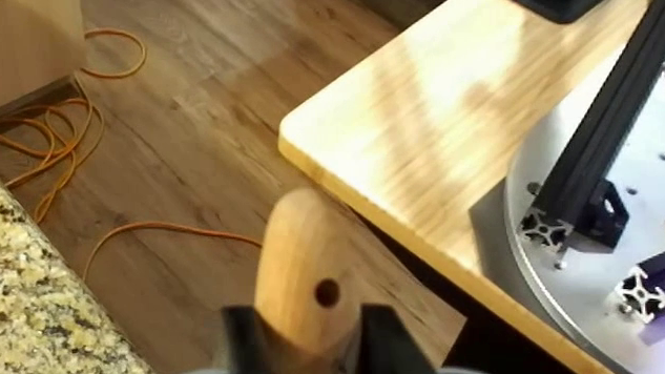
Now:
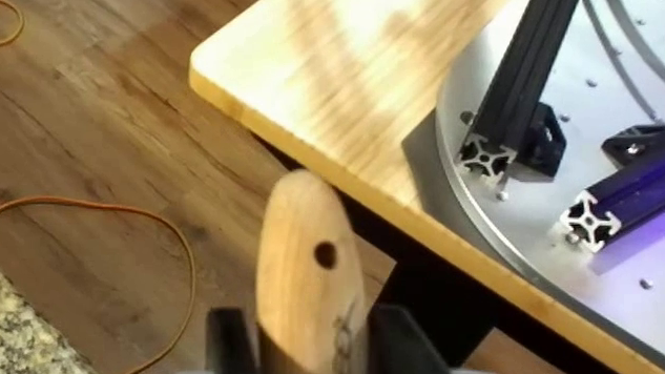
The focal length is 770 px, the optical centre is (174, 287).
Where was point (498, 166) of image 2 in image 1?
[557, 237]
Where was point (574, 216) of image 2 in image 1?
[627, 288]
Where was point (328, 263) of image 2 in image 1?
moved
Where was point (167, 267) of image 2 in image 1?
hidden
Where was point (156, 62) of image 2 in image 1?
[270, 94]
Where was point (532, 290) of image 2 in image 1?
[582, 355]
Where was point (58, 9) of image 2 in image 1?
[179, 42]
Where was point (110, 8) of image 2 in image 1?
[229, 41]
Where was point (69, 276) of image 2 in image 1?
[175, 299]
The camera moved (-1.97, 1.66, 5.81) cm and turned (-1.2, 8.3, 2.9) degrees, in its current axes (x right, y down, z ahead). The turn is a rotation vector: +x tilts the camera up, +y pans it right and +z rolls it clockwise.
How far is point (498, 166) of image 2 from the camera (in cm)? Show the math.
Match in image 1: (557, 237)
Lens distortion: small
With the camera's turn undone = (557, 237) rotated by (1.2, -8.3, -2.9) degrees = (424, 209)
Shift in x = 424 - 498 = -74 px
Pixels from centre = 424 - 174 = 250 px
Depth = (focal length * move right - pixels from centre * move ahead) / shift = (770 * (-1.97) - 250 * 5.81) / (-74) = (-1516.9 - 1452.5) / (-74) = -2969.4 / (-74) = 40.1 cm
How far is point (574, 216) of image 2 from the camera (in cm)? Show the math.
Match in image 1: (627, 288)
Lens distortion: small
With the camera's turn undone = (627, 288) rotated by (1.2, -8.3, -2.9) degrees = (487, 254)
Shift in x = 487 - 574 = -87 px
Pixels from centre = 487 - 174 = 313 px
Depth = (focal length * move right - pixels from centre * move ahead) / shift = (770 * (-1.97) - 313 * 5.81) / (-87) = (-1516.9 - 1818.53) / (-87) = -3335.43 / (-87) = 38.3 cm
